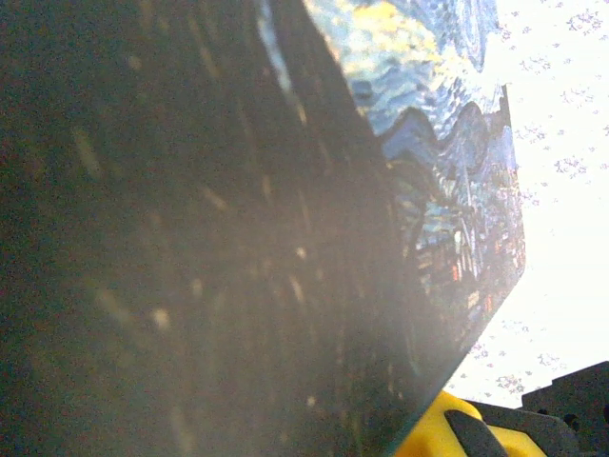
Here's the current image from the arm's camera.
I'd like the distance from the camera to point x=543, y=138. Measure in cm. 64.4 centimetres
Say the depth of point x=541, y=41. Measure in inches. 24.8 inches
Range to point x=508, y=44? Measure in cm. 64.9 centimetres
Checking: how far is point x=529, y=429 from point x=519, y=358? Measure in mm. 702 millimetres
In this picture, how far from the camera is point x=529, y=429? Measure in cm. 10.1 centimetres
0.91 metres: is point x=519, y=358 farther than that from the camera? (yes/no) No
